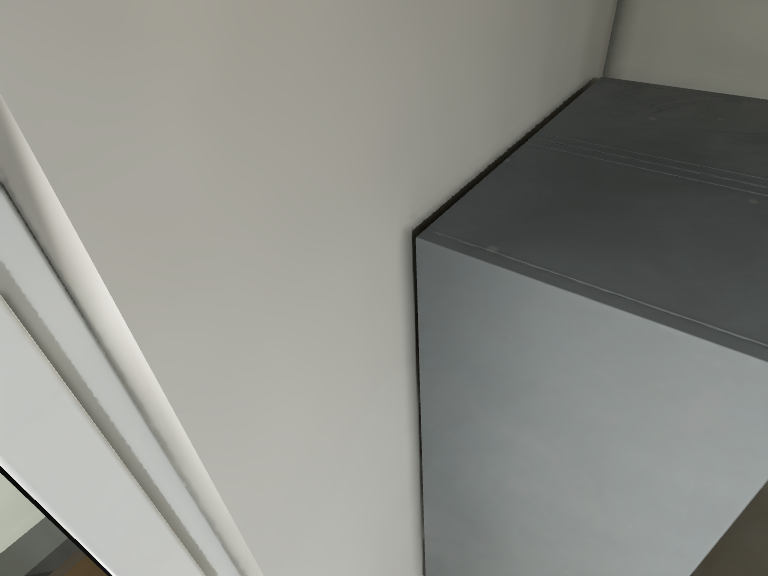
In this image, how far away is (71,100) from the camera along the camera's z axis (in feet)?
0.84

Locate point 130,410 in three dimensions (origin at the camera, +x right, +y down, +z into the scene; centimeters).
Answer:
(-23.1, 11.1, 45.9)

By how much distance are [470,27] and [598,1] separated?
16.92 inches

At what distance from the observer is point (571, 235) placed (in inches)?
21.33

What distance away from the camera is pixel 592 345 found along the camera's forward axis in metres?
0.49

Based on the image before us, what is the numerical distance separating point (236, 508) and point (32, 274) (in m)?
0.29

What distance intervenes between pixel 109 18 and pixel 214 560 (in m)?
0.63

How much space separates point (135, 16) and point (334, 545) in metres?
0.69

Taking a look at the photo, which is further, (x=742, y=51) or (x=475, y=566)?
(x=475, y=566)

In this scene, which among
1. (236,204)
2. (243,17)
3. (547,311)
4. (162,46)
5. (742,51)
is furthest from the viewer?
(742,51)

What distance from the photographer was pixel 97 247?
29.4 centimetres

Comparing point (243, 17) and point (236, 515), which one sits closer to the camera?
point (243, 17)

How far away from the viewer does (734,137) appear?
693mm

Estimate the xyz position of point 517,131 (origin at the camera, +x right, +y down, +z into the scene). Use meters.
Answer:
(0.196, -0.230, 0.740)

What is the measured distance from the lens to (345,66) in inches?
16.02

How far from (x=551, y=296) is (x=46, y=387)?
0.43 m

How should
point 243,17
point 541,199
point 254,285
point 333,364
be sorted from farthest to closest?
point 541,199 → point 333,364 → point 254,285 → point 243,17

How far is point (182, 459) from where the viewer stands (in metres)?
0.49

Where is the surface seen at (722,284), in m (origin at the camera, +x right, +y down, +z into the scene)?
(0.313, -0.003, 0.467)

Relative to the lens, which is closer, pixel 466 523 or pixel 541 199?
pixel 541 199

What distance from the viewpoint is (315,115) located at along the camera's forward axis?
39.9 cm

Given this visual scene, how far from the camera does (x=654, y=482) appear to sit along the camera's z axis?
54.3 cm

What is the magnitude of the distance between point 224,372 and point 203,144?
18.7cm
